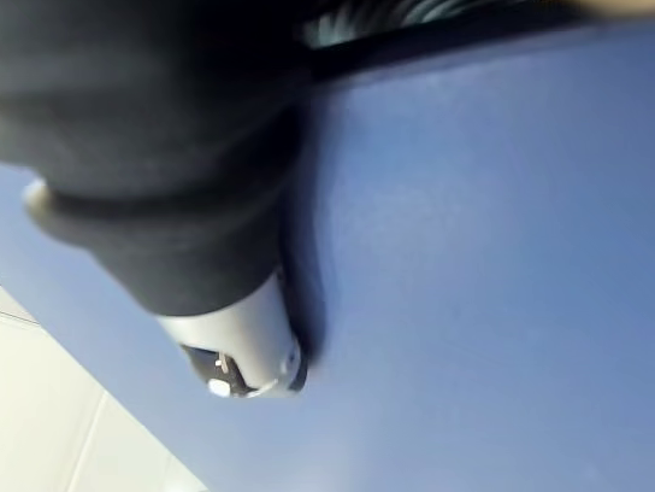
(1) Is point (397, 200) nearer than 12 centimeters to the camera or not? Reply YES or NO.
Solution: YES
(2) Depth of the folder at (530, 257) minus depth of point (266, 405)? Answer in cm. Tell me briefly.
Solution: -6.6 centimeters, approximately.
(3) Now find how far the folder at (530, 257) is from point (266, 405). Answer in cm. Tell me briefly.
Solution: That's roughly 10.7 centimeters.
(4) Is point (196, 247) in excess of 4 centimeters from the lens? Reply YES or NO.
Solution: YES
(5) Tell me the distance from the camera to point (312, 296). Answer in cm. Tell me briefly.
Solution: About 9.7 centimeters.
